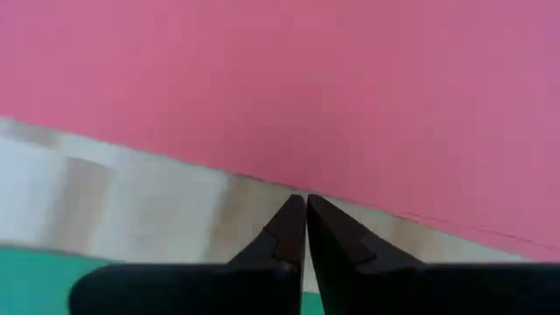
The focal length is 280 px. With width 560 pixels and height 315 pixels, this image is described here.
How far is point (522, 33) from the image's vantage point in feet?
0.37

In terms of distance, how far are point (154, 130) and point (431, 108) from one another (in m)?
0.11

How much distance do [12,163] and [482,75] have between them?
0.622 ft

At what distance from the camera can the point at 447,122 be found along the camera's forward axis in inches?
4.47

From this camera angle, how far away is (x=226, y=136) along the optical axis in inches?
4.39

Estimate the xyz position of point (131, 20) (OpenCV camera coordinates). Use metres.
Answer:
(-0.059, -0.054, 0.109)

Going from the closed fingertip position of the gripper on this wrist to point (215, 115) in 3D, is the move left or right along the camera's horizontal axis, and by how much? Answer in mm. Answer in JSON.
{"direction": "left", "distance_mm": 36}

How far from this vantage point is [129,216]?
11.1cm

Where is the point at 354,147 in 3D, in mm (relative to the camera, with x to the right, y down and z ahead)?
(29, -5, 113)

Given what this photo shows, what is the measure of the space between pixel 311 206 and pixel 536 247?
0.332 feet

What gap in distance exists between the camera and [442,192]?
0.11m

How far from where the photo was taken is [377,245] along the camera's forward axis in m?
0.07

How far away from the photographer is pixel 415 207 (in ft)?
0.38

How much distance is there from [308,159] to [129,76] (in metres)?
0.08

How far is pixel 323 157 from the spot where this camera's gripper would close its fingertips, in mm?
21

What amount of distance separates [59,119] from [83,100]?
1.2 centimetres

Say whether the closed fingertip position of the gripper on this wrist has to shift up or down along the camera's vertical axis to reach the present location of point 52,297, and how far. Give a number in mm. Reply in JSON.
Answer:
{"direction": "down", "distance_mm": 35}

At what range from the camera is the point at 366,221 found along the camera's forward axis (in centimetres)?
11.4

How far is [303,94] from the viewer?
0.11 m

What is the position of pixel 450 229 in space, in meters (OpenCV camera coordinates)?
(0.069, 0.028, 0.115)

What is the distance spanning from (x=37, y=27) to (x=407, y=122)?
0.489 ft

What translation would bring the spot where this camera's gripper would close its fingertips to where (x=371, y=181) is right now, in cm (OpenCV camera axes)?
(2.6, -1.0, 0.4)
